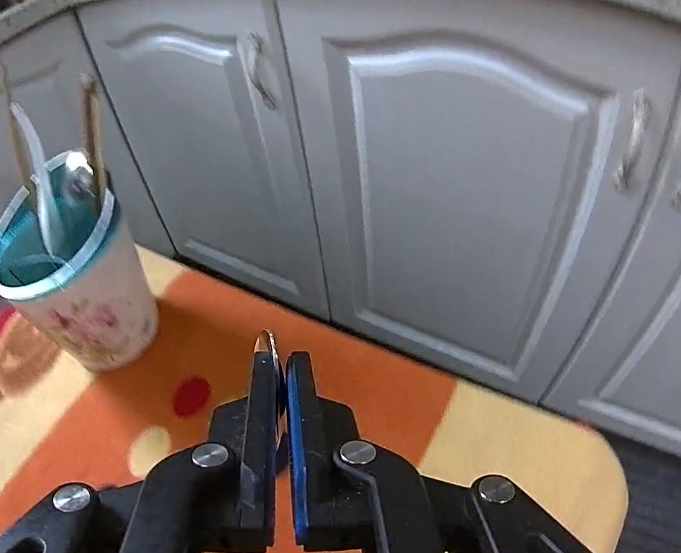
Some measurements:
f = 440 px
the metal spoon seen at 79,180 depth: 11.5 in.
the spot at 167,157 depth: 31.0 in.
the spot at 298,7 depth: 17.1 in.
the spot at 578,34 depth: 12.3 in.
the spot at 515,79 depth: 15.1 in.
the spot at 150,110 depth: 27.7 in.
